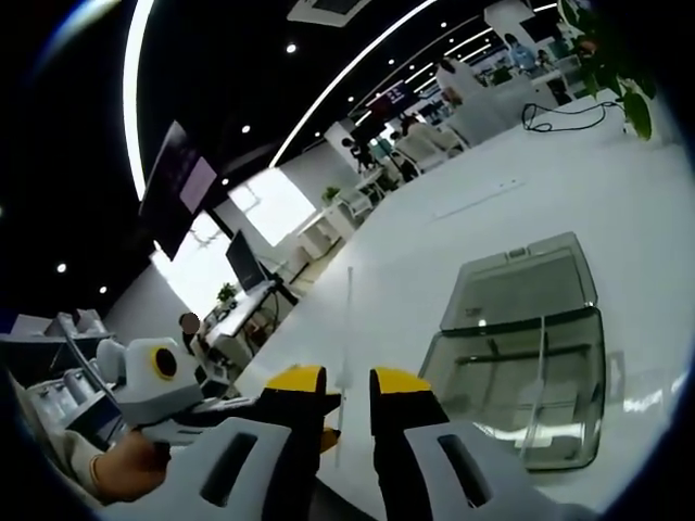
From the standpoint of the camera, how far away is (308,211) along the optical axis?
567.5 centimetres

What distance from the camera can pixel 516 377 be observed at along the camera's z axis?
147mm

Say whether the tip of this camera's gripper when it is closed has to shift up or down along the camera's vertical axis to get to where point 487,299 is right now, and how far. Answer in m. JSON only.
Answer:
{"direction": "up", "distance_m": 0.025}

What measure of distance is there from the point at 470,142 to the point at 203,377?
327.3cm

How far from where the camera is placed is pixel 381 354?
0.313 m

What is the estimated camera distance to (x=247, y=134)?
12.197 feet

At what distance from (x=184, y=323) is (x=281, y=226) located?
3319mm

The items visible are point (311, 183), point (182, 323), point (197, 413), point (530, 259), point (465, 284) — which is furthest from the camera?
point (311, 183)

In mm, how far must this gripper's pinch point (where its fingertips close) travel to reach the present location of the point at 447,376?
139

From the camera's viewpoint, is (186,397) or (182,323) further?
(182,323)

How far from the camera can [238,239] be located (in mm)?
848

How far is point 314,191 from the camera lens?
18.625 feet

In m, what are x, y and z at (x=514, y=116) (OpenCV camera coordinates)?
(0.837, -0.752, 0.742)

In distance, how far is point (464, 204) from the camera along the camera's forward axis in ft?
1.622

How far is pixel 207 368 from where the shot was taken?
1.848 meters

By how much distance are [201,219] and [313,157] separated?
10.963ft

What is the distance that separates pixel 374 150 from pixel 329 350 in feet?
12.911

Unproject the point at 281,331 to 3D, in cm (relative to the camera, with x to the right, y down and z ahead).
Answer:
(-21.2, 21.1, 69.2)

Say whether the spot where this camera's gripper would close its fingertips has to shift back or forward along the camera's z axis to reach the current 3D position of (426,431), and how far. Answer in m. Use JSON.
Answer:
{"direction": "back", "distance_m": 0.073}

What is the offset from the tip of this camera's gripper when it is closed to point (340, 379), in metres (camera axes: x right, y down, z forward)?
(-0.016, 0.115, 0.200)

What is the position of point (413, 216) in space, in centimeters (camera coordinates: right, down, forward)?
(20.4, -15.4, 69.0)

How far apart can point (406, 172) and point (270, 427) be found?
4230 mm

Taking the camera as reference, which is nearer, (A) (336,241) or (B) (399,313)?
(B) (399,313)

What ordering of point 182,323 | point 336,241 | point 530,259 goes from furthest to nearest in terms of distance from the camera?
point 336,241, point 182,323, point 530,259

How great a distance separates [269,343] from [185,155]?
2.531 feet

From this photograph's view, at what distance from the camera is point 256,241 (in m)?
4.947

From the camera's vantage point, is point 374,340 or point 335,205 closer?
point 374,340
